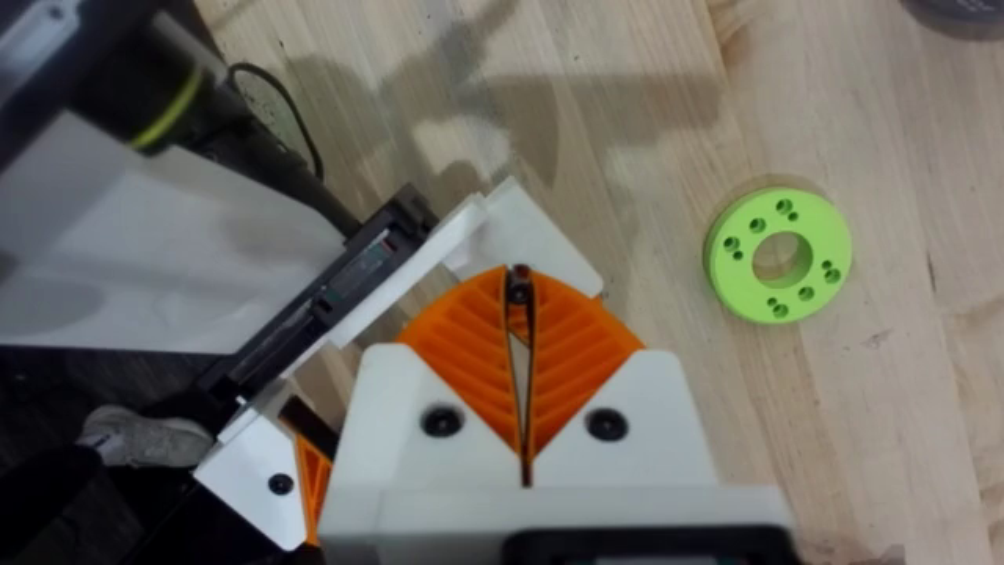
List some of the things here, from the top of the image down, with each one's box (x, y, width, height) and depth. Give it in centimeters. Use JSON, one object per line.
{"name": "green plastic ring", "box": [704, 187, 148, 136], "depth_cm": 36.3}
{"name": "gray shoe", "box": [77, 405, 136, 63], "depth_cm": 127.5}
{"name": "dark round object", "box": [420, 406, 43, 32], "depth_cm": 9.7}
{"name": "dark round object", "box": [585, 408, 44, 33], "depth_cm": 9.4}
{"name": "dark round object", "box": [268, 472, 27, 24], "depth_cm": 23.4}

